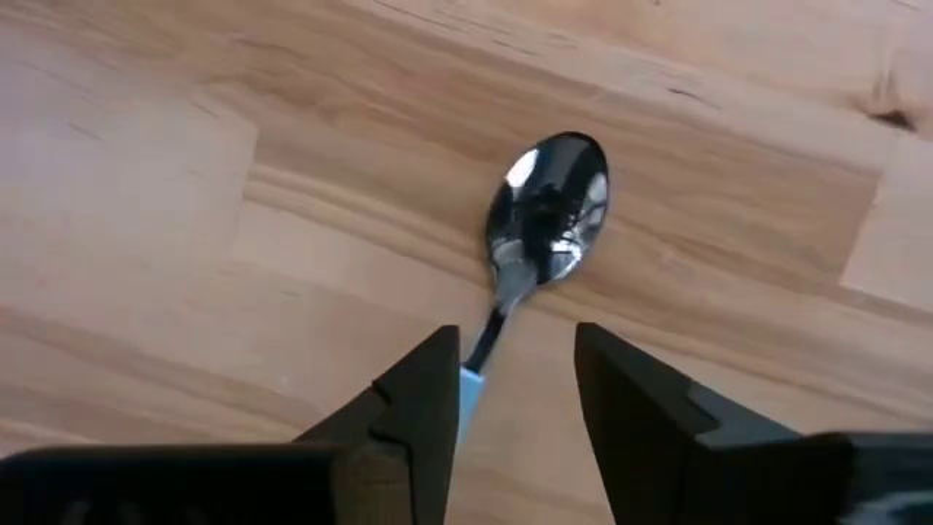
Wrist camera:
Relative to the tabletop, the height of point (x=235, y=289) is 0.0 cm.
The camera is 13.6 cm above the tabletop.
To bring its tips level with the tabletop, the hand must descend 2.9 cm.
